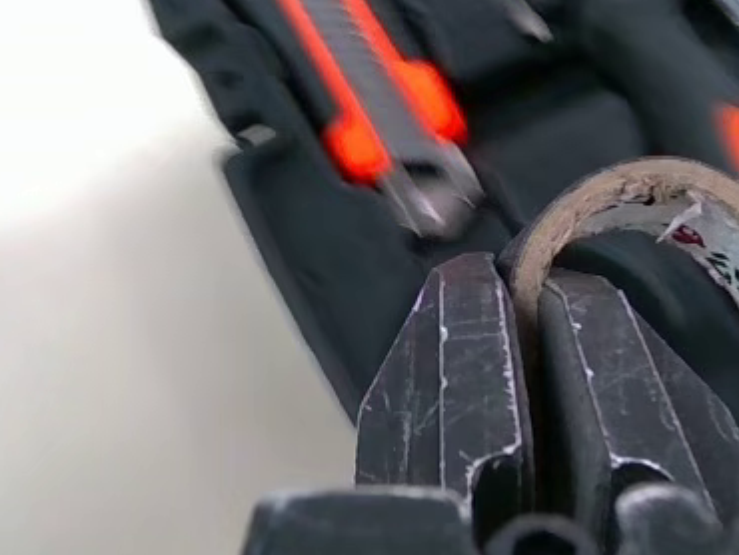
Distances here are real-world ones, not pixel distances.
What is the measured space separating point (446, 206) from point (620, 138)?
0.128 ft

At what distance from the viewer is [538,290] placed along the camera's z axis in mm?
91

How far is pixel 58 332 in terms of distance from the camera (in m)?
0.20

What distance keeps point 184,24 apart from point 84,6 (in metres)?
0.06

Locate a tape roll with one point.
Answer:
(730,314)

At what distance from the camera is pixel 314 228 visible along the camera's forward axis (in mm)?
165

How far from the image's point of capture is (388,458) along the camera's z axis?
65 mm

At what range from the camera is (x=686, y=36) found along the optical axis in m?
0.16

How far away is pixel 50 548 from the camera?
0.18 m

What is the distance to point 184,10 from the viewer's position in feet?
0.63

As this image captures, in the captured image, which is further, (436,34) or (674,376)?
(436,34)

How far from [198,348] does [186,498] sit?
0.03m

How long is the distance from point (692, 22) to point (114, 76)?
0.15m

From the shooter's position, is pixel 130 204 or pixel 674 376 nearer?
pixel 674 376

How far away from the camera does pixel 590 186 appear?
10.2cm

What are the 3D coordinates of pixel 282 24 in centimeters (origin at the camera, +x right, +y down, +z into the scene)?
(-2.0, -6.0, 18.9)

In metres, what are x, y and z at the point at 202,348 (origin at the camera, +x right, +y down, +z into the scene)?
(-0.037, 0.016, 0.184)

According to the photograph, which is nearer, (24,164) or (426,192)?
(426,192)
